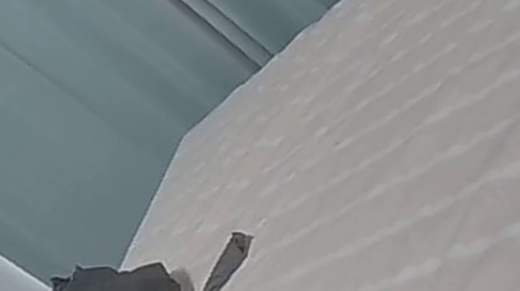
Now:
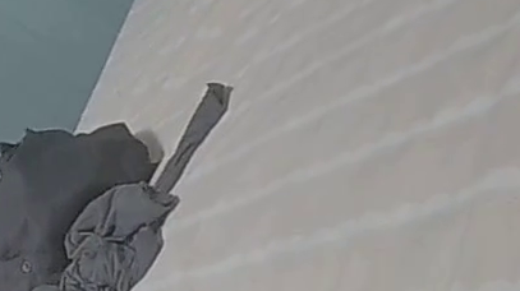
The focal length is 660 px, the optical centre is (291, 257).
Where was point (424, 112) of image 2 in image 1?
[390, 270]
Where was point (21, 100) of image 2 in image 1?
[76, 228]
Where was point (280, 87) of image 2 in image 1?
[288, 240]
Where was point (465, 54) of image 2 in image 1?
[425, 221]
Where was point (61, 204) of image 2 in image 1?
out of view
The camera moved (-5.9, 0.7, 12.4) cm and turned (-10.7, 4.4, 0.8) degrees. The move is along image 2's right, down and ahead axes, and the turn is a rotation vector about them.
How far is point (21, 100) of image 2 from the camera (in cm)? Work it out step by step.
Same point in image 1: (76, 228)
Lens distortion: too large to triangulate
Depth by eye ≈ 227.9 cm
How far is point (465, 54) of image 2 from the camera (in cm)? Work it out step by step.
Same point in image 1: (425, 221)
Lens distortion: too large to triangulate
Depth by eye ≈ 50.9 cm
